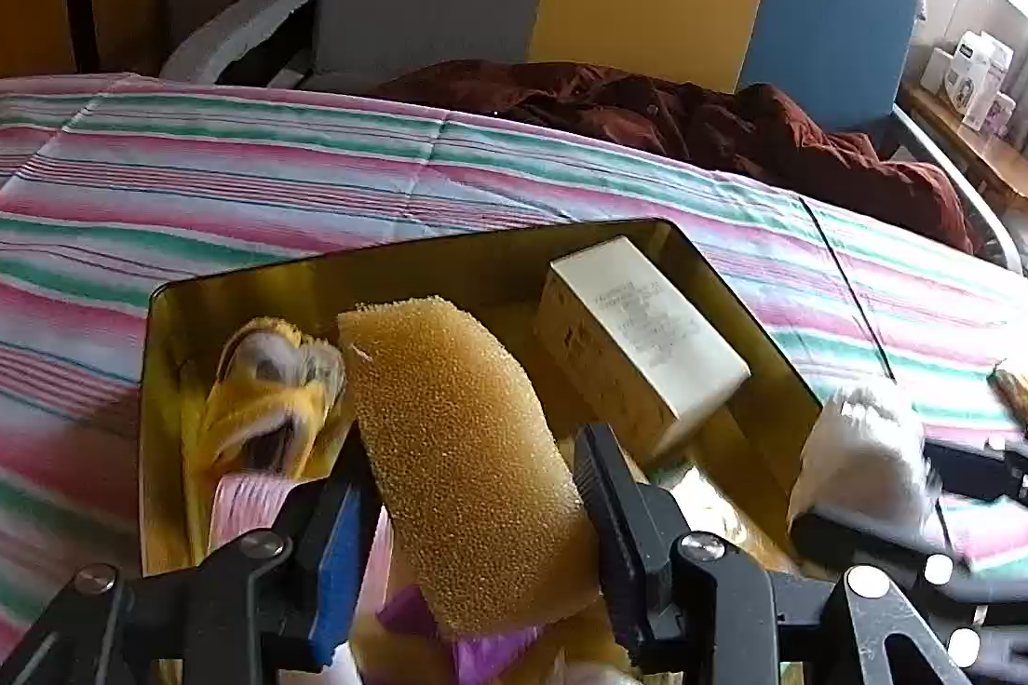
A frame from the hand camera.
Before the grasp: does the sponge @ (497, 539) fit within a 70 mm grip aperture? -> yes
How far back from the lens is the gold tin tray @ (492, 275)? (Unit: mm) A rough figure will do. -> 300 mm
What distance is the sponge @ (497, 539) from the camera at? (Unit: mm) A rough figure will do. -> 89 mm
